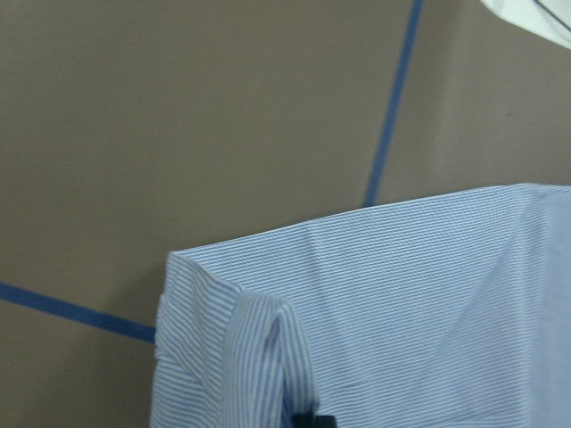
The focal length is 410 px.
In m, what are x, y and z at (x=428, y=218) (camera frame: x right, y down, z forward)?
(0.123, 0.002, 0.358)

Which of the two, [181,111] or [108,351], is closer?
[108,351]

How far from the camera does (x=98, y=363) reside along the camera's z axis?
271 mm

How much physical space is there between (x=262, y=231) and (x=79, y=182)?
0.134 metres

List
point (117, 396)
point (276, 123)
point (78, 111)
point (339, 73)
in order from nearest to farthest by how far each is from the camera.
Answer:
point (117, 396)
point (78, 111)
point (276, 123)
point (339, 73)

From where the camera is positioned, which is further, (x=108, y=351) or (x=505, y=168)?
(x=505, y=168)

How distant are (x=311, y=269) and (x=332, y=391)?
0.089m

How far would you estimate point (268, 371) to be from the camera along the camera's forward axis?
0.546 ft

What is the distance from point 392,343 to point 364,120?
0.187 metres

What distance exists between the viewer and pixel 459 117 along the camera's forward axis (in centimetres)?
39.1

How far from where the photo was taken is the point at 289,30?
1.179 ft

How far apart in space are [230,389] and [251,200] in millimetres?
168

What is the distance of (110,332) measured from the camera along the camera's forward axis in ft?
0.907

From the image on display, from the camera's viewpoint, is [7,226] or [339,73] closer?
[7,226]

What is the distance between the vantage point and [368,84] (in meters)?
0.370

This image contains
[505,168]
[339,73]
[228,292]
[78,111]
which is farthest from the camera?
[505,168]

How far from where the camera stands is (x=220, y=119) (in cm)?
32.4

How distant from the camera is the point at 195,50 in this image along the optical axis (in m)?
0.331

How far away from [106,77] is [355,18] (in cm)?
22.5

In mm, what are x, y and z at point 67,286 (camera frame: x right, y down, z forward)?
(-145, 47, 275)

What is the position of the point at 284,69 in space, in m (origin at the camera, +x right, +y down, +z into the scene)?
(-0.002, -0.124, 0.350)

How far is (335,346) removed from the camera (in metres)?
0.309

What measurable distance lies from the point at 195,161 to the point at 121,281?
0.330ft
